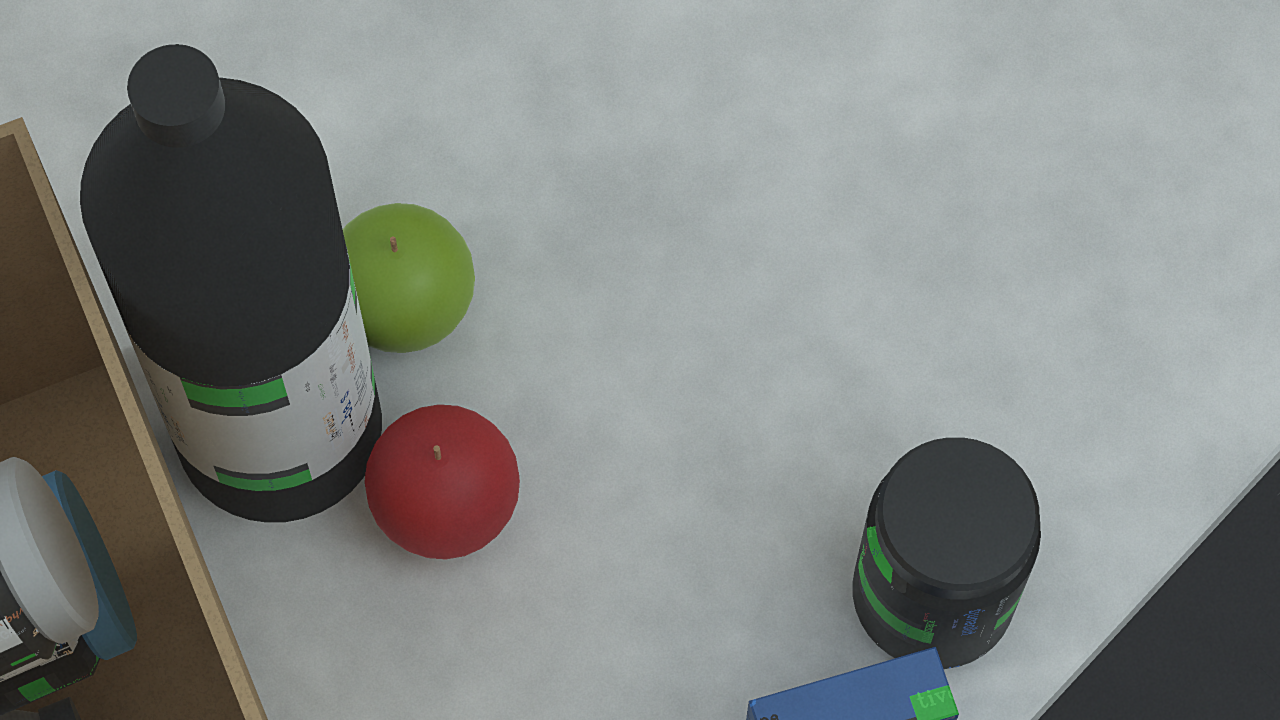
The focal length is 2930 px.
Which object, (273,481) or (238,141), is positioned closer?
(238,141)

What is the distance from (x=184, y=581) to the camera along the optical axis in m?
1.22

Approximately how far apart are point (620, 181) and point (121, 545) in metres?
0.27

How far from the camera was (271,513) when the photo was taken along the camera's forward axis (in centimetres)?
121.8

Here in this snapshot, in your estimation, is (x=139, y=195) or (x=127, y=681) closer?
(x=139, y=195)

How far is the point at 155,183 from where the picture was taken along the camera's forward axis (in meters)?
0.98

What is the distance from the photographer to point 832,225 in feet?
4.20

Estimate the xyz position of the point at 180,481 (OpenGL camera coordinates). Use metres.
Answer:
(-0.194, -0.051, -1.235)

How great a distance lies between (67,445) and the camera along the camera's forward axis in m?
1.24

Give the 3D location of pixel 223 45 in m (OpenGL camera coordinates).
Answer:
(-0.187, 0.141, -1.313)

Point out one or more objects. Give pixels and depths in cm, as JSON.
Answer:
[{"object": "bottle", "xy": [234, 286], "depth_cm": 101.0}]

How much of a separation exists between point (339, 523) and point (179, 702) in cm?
10.0

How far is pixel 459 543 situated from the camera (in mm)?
1186

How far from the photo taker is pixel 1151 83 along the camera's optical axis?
130.8cm

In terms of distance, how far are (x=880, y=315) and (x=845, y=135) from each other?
0.287ft

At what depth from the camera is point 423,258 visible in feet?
3.98

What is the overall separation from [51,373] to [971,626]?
1.317ft

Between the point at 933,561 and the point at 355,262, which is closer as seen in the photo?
the point at 933,561
